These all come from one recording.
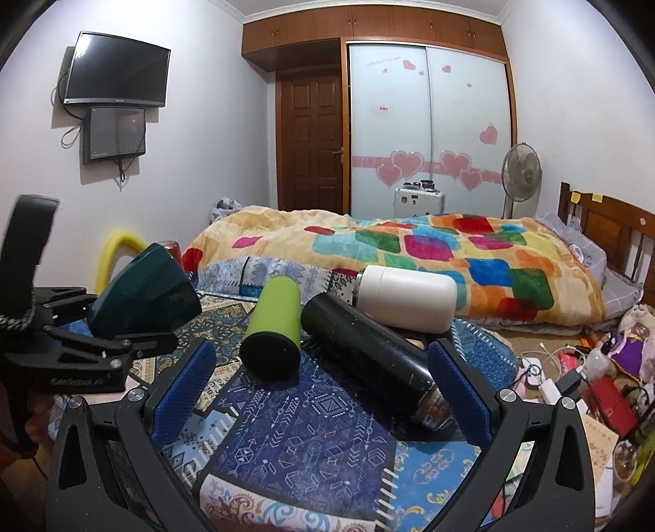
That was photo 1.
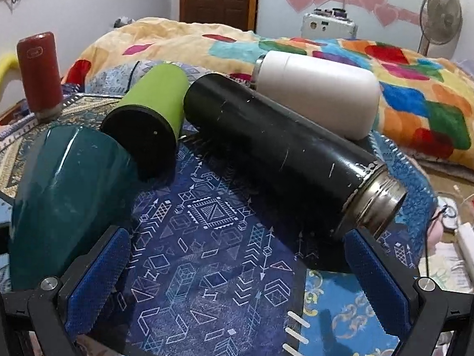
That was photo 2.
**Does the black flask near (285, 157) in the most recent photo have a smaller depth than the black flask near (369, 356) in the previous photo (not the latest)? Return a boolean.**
True

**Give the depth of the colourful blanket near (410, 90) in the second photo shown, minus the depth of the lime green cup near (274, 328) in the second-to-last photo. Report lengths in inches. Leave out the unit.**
14

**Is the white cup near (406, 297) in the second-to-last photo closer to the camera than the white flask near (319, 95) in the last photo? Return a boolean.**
False

